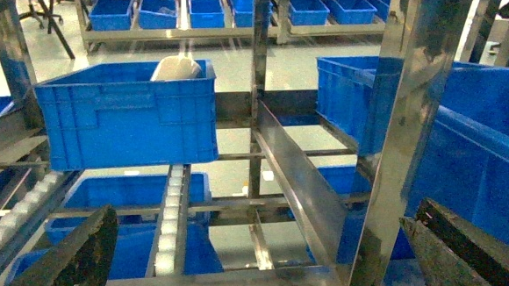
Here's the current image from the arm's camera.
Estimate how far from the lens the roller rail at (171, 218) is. About 52.6 cm
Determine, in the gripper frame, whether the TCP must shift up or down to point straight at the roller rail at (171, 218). Down
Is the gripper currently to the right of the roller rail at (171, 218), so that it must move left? Yes
